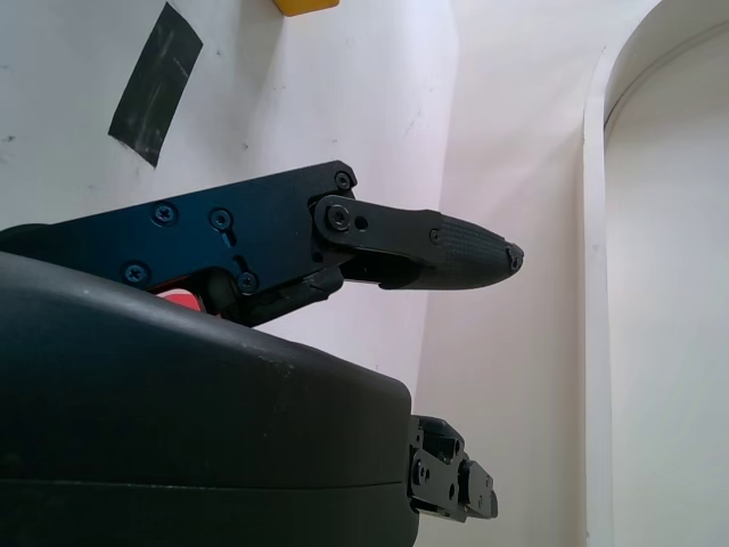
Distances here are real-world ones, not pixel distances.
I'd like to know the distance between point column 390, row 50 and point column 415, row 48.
10.2 centimeters
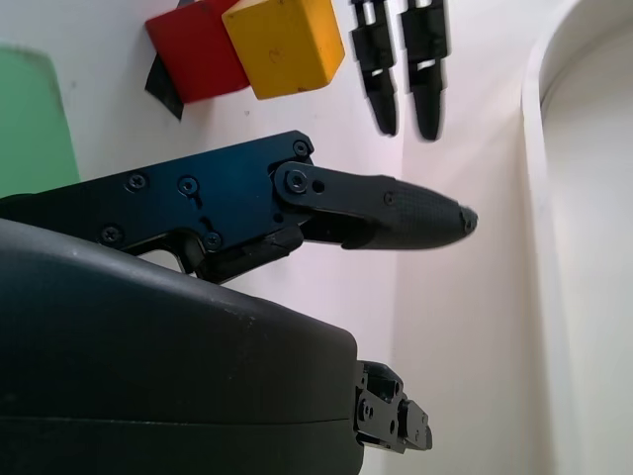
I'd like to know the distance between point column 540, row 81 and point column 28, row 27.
96.7 centimeters
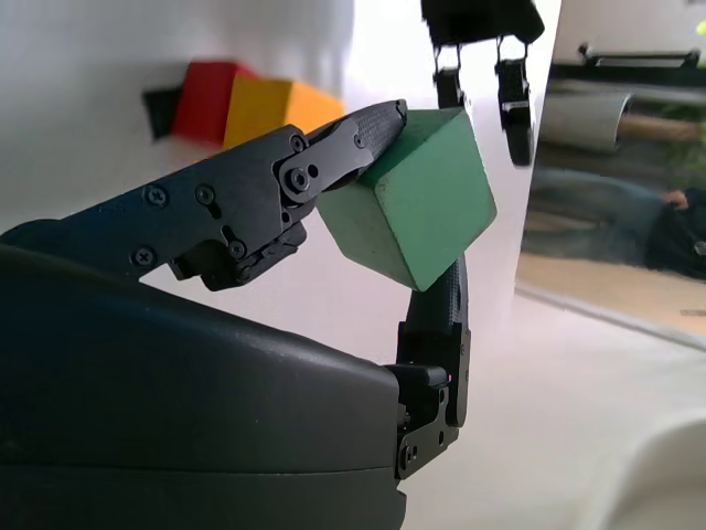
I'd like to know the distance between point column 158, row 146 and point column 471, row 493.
76.6 centimeters
